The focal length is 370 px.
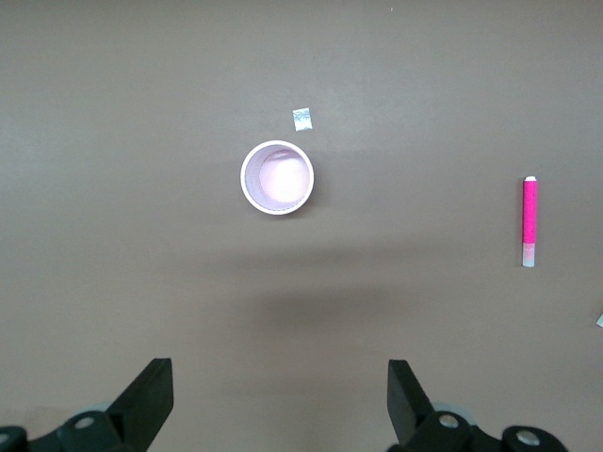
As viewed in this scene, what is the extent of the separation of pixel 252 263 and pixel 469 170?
0.348 m

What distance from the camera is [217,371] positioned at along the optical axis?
0.592m

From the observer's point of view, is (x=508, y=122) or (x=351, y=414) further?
(x=351, y=414)

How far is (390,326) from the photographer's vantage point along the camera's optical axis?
1.860 feet

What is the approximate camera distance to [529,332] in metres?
0.558

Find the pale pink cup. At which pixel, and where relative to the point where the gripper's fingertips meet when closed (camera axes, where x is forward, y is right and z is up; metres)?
(277,176), offset (0.369, -0.029, 0.140)

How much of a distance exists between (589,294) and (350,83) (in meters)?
0.475

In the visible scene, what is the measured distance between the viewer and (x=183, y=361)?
23.33 inches

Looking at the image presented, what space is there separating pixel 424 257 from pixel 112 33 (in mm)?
560

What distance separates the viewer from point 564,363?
22.15 inches

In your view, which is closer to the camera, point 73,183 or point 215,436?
point 73,183

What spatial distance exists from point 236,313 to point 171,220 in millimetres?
175

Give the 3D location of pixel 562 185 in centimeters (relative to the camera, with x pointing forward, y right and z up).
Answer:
(52.3, 37.3, 6.4)

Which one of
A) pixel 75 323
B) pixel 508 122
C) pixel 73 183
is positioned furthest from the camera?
pixel 75 323

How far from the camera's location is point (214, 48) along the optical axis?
20.30 inches

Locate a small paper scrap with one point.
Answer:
(302,118)

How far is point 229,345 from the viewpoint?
58.4 cm

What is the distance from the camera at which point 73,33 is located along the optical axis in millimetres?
522

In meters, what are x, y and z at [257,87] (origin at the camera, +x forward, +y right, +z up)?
(0.521, -0.067, 0.205)
